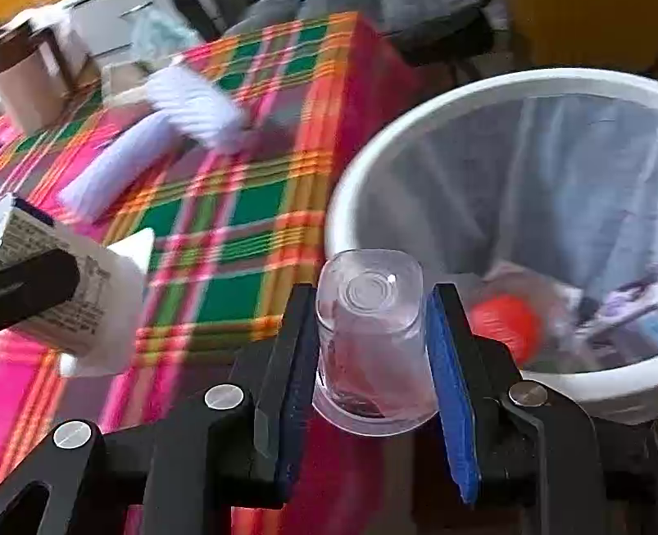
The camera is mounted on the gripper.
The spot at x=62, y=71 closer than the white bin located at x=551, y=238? No.
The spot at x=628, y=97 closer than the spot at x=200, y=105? Yes.
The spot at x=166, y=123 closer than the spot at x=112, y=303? No.
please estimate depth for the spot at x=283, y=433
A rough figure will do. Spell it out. Eight centimetres.
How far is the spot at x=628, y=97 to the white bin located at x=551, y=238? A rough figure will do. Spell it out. Twelve centimetres.
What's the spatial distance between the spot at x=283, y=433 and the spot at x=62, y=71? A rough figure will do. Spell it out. Fifty-eight centimetres.
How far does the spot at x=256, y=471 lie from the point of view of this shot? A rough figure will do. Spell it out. Seven centimetres.
